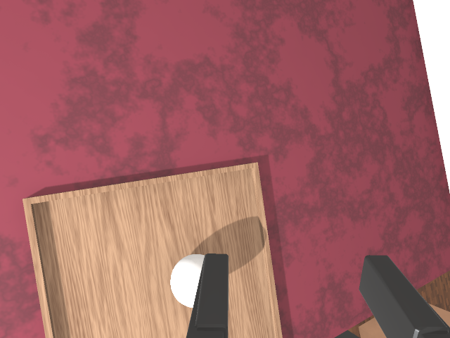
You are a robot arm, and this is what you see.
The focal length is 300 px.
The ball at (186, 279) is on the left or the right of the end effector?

Left

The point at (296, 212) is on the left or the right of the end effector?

Right

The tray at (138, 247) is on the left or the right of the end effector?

Left

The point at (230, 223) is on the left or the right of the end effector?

Left

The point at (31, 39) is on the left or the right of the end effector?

Left

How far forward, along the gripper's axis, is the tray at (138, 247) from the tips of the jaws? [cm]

21.2 cm

